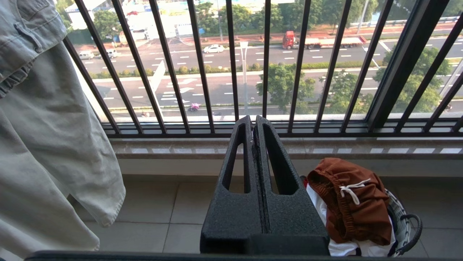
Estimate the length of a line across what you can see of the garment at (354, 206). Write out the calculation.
Real span ≈ 28.6 cm
Edges: (335, 158), (368, 239)
Apparent span = √((368 - 335)² + (239 - 158)²) = 87 px
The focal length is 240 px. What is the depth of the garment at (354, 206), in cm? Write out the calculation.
Distance from the camera = focal length · real span / apparent span = 240 · 28.6 / 87 = 78.9 cm
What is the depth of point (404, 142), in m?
1.13
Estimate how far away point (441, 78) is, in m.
0.95
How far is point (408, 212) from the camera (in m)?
1.17
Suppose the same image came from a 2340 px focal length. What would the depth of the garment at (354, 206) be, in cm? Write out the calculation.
Distance from the camera = focal length · real span / apparent span = 2340 · 28.6 / 87 = 769.2 cm
